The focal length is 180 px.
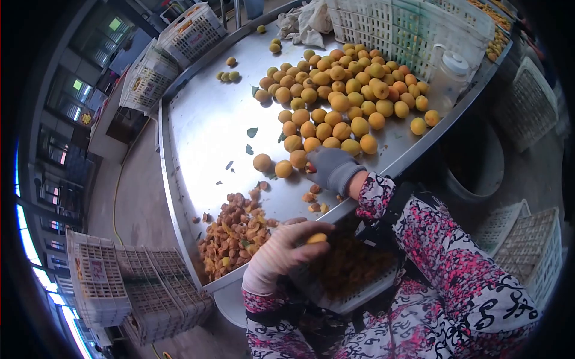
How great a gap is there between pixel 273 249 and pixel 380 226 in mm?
168

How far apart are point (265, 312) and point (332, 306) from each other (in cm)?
35.9

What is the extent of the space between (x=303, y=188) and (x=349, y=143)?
15.1 centimetres

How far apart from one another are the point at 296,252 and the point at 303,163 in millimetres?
215

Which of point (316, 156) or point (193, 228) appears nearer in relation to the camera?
point (316, 156)

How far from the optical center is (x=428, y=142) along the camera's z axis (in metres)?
0.321

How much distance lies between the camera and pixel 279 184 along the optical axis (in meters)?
0.456

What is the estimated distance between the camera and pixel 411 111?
405mm

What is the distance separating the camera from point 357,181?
294 mm

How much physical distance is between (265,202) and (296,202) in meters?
0.081

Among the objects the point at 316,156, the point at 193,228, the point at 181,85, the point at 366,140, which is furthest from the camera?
the point at 181,85

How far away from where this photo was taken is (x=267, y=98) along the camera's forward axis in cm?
52.4

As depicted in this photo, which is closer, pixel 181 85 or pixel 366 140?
pixel 366 140

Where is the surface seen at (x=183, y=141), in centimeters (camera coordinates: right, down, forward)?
(-45.1, -15.2, 61.4)

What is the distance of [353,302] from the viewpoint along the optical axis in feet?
1.427

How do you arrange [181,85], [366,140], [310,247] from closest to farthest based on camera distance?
1. [310,247]
2. [366,140]
3. [181,85]

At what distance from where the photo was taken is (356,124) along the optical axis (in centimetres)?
39.6

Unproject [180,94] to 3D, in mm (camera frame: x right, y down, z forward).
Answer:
(-617, -453, 741)

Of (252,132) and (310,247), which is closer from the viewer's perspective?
(310,247)

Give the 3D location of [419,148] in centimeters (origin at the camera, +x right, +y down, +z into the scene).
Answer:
(26.1, -6.9, 32.4)

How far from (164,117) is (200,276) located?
29.15 inches

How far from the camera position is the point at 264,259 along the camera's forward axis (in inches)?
9.93

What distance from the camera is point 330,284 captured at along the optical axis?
1.838 ft
